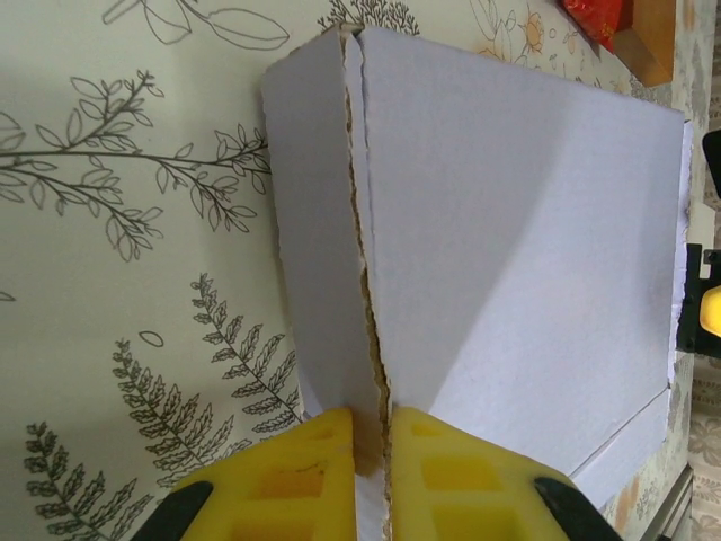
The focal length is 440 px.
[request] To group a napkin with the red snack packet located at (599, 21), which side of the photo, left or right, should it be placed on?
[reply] Right.
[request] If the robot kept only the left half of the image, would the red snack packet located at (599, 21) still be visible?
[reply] No.
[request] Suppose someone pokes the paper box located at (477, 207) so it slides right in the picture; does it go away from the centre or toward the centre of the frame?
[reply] Away from the centre.
